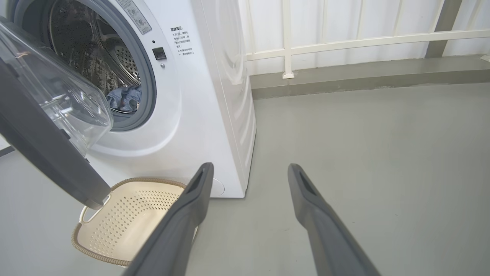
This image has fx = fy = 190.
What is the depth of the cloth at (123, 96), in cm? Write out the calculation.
True size ≈ 7.0 cm
Edges: (123, 87), (125, 111)
Size in the image = √((125 - 123)² + (111 - 87)²) = 24 px
Depth = focal length · true size / size in the image = 190 · 7.0 / 24 = 55.4 cm
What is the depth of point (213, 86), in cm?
37.0
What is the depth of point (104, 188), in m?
0.27
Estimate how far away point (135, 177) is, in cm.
57.9
